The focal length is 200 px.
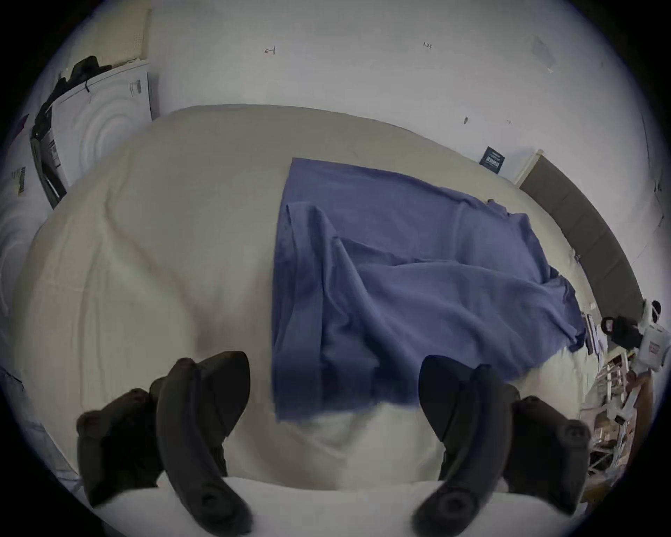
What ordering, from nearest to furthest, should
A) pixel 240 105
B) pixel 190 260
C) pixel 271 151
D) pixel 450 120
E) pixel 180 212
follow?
pixel 190 260 → pixel 180 212 → pixel 271 151 → pixel 240 105 → pixel 450 120

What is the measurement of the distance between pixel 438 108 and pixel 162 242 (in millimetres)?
1134

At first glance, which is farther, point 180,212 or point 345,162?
point 345,162

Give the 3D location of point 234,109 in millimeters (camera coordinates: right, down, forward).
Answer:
(-384, -605, 522)

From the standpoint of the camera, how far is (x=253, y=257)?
0.561 ft

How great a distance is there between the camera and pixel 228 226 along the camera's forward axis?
18.4 cm

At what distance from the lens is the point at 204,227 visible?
0.177m

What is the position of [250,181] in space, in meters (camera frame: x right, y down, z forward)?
(-0.115, -0.118, 0.234)

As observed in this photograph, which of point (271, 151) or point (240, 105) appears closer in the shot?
point (271, 151)

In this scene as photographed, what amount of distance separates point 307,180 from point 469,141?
3.579 feet

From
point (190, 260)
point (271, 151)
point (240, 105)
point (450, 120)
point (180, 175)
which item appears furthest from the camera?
point (450, 120)

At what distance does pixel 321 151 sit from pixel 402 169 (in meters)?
0.167

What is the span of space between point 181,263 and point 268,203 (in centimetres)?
11.6

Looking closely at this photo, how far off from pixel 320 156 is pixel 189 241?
0.259 m

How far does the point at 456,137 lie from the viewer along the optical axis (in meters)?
0.771

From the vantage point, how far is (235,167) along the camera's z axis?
0.249 m

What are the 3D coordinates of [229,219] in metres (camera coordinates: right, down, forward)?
(-0.114, -0.053, 0.189)

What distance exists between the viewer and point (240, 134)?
0.337m

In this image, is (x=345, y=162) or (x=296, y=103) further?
(x=296, y=103)

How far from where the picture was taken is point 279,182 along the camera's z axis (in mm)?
243

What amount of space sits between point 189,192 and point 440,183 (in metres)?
0.466

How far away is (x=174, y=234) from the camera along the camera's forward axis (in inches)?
6.45

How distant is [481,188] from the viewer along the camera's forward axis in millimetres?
477
